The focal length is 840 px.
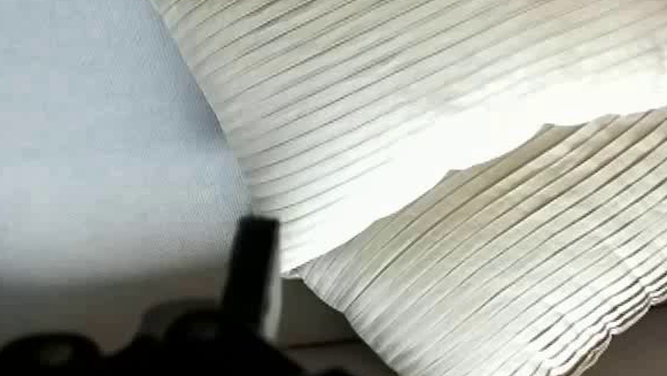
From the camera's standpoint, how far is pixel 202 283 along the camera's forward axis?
2.769 ft

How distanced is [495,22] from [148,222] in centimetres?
37.5

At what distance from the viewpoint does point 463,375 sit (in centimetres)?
71.5

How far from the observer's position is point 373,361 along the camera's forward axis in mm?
881

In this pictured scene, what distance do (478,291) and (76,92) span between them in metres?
0.386

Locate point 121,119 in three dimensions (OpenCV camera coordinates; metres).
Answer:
(-0.189, -0.062, 0.749)

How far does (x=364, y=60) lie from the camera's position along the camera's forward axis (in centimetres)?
62.1

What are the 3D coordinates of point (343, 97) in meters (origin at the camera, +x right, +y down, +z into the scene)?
(0.008, -0.068, 0.628)

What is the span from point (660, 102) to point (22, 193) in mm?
558

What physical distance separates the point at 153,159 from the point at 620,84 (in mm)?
409

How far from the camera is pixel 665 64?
65.3 centimetres

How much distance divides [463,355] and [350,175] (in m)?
0.186

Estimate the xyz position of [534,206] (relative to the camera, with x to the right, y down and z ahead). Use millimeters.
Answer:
(171, 16, 720)

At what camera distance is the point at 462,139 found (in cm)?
65.8

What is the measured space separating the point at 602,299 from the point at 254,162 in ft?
1.051

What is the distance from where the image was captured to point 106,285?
2.688ft

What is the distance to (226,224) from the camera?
81.6 cm

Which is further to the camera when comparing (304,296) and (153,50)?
(304,296)

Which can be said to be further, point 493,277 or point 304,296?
point 304,296

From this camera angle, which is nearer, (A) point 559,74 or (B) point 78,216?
(A) point 559,74

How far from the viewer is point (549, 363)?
0.712m
